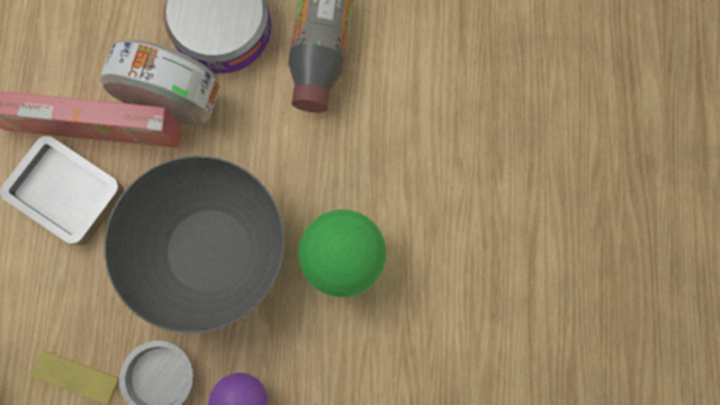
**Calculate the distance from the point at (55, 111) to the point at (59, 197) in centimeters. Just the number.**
7.3

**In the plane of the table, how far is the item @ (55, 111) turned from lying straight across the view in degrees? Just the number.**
6

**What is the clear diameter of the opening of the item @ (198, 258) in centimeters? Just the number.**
12.7

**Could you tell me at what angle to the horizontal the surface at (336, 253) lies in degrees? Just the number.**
10

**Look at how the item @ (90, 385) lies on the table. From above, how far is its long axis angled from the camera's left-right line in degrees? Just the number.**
19

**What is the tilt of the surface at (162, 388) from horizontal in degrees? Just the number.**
0

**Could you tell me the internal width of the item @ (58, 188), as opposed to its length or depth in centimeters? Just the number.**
4.9

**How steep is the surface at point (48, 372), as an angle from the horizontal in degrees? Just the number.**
0

